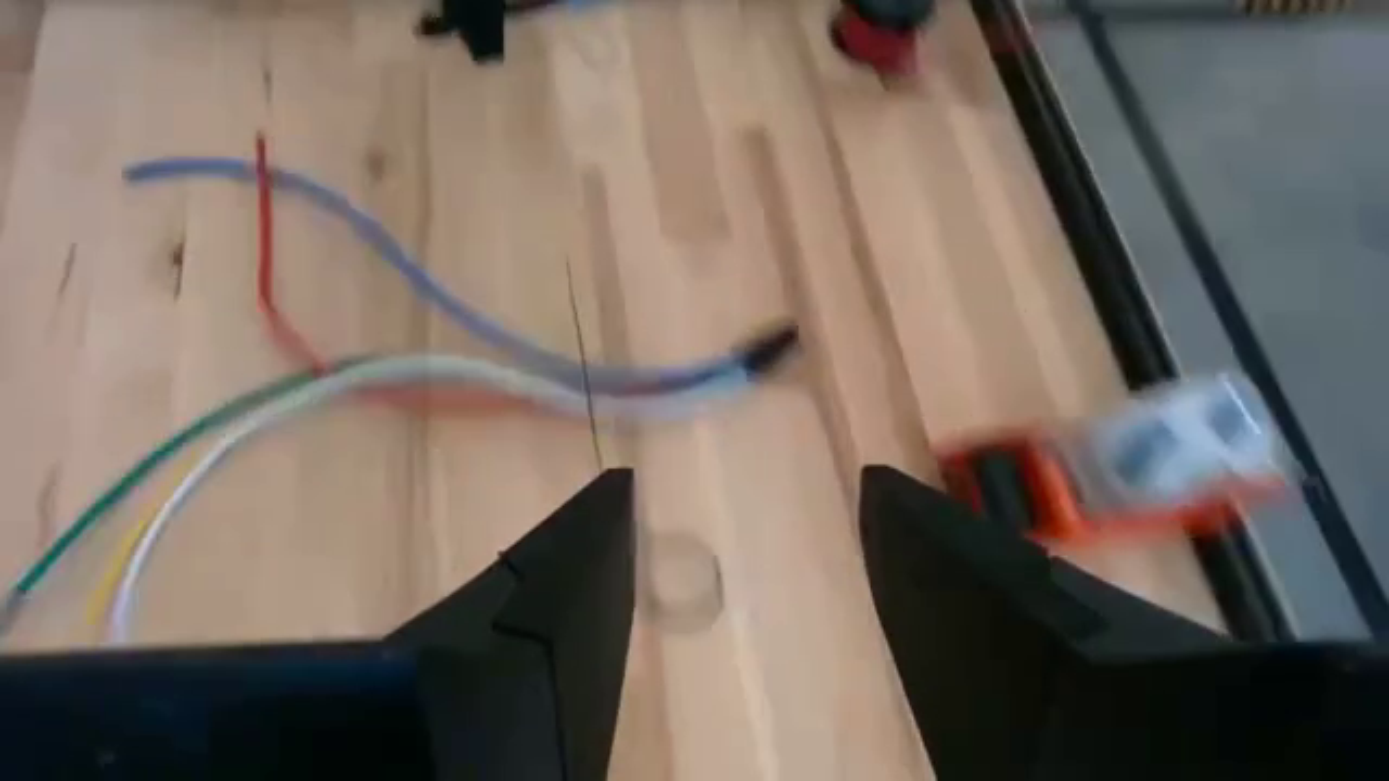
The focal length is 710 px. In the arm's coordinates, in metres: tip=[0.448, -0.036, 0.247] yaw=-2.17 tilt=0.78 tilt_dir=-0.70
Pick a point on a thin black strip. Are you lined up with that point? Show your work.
Thin black strip: pixel (1255, 619)
Going straight down, the gripper lands at: (658, 635)
Gap right in the picture ≈ 0.330 m
Gap up in the picture ≈ 0.013 m
Picture right, in the arm's axes = (cos(yaw), sin(yaw)) = (cos(-2.17), sin(-2.17)) = (-0.564, -0.826)
Picture up, in the arm's axes = (-sin(yaw), cos(yaw)) = (0.826, -0.564)
Move = gap right × picture right + gap up × picture up = 0.330 × (-0.564, -0.826) + 0.013 × (0.826, -0.564) = (-0.175, -0.280) m
Target = tip + move = (0.448, -0.036) + (-0.175, -0.280) = (0.273, -0.316) m
Distance to move = √((-0.175)² + (-0.280)²) = 0.330 m
Lined up (within 0.02 m)? 0.330 ≥ 0.02, so no
